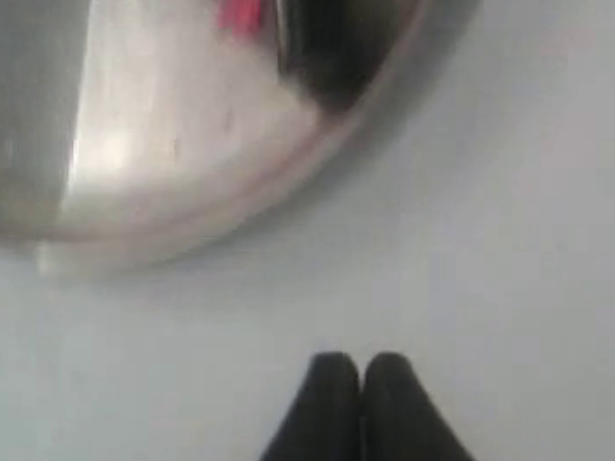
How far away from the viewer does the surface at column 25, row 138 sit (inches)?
I'd estimate 12.3 inches.
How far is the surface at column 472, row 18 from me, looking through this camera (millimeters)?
About 286 millimeters.
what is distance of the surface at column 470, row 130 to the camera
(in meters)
0.282 meters.
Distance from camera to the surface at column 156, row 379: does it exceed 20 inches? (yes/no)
no
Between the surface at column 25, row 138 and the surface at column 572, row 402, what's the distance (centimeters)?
Roughly 20.7 centimeters.
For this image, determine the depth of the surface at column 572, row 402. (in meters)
About 0.263 meters.
